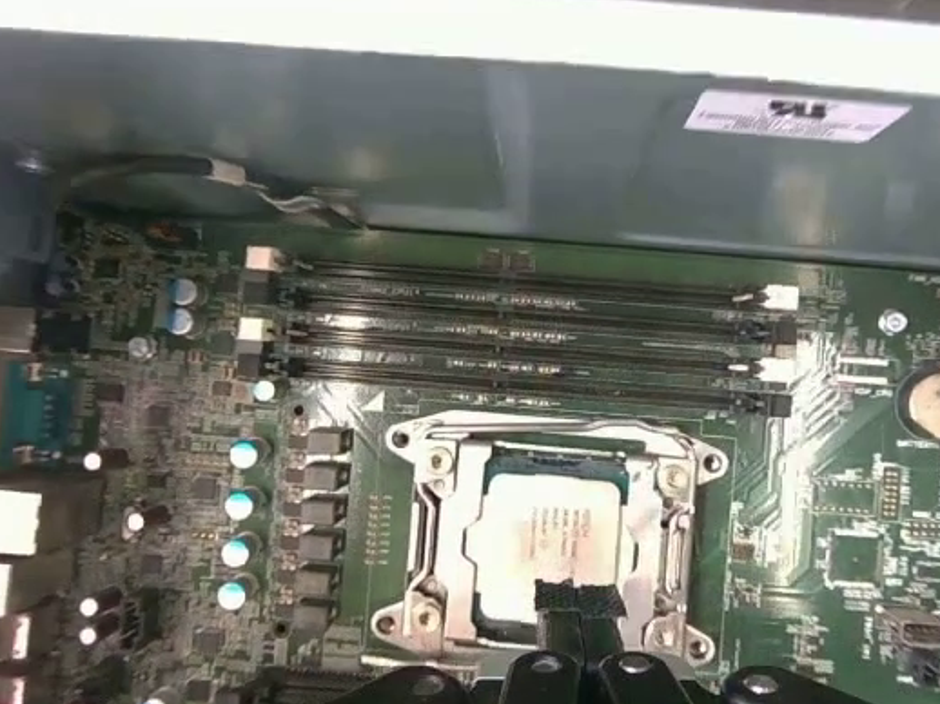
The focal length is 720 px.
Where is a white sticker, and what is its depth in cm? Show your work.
Pixel: (812, 118)
Edge pixels: (693, 109), (889, 125)
Size in the image = sqrt((889 - 693)**2 + (125 - 109)**2) = 197 px
Physical size ~ 3.0 cm
Depth = focal length * physical size / size in the image = 720 * 3.0 / 197 = 11.0 cm
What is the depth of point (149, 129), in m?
0.15
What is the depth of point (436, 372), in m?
0.22
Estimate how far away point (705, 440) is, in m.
0.22
